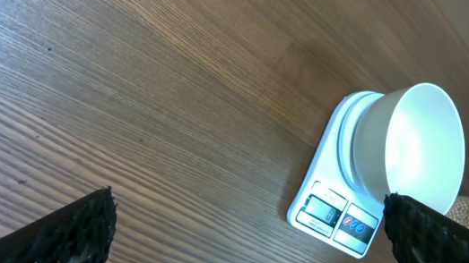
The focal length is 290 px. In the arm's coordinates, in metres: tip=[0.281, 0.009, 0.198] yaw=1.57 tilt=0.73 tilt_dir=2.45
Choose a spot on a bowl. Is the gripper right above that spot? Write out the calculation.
Bowl: at (419, 148)
Going straight down, the gripper lands at: (146, 154)
Gap right in the image ~ 0.364 m
Gap up in the image ~ -0.003 m
Image right, in the arm's axes = (cos(yaw), sin(yaw)) = (cos(1.57), sin(1.57)) = (0.001, 1.000)
Image up, in the arm's axes = (-sin(yaw), cos(yaw)) = (-1.000, 0.001)
Move = gap right * image right + gap up * image up = 0.364 * (0.001, 1.000) + (-0.003) * (-1.000, 0.001) = (0.003, 0.364) m
New position = tip + move = (0.281, 0.009) + (0.003, 0.364) = (0.284, 0.373) m
Distance to move = sqrt(0.003**2 + 0.364**2) = 0.364 m
Lined up (within 0.02 m)? 0.364 >= 0.02, so no
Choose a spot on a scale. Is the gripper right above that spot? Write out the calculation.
Scale: at (337, 210)
Going straight down, the gripper lands at: (146, 154)
Gap right in the image ~ 0.236 m
Gap up in the image ~ -0.081 m
Image right, in the arm's axes = (cos(yaw), sin(yaw)) = (cos(1.57), sin(1.57)) = (0.001, 1.000)
Image up, in the arm's axes = (-sin(yaw), cos(yaw)) = (-1.000, 0.001)
Move = gap right * image right + gap up * image up = 0.236 * (0.001, 1.000) + (-0.081) * (-1.000, 0.001) = (0.081, 0.236) m
New position = tip + move = (0.281, 0.009) + (0.081, 0.236) = (0.362, 0.245) m
Distance to move = sqrt(0.081**2 + 0.236**2) = 0.250 m
Lined up (within 0.02 m)? 0.250 >= 0.02, so no
